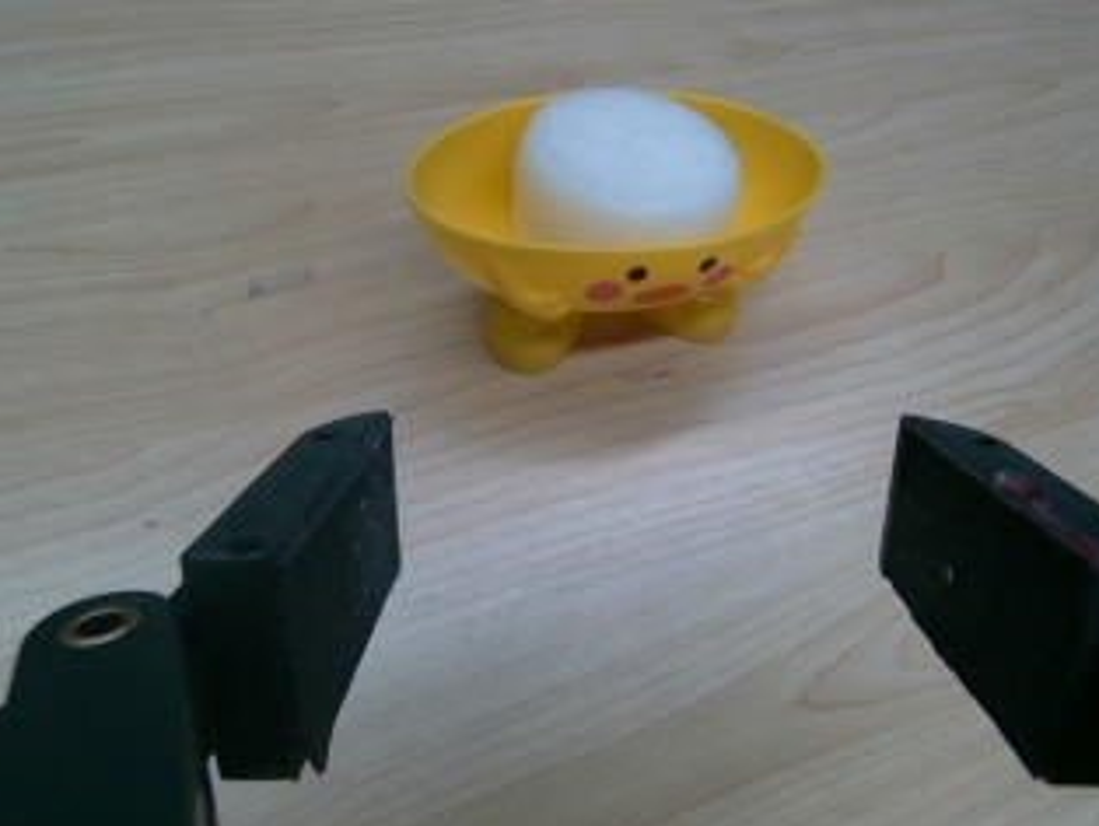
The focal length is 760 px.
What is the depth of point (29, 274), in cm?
24.4
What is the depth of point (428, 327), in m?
0.250
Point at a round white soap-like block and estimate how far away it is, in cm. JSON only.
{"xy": [624, 166], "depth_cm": 20.6}
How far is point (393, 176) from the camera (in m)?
0.294
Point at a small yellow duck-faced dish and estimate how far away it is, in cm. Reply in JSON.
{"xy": [551, 285], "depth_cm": 20.6}
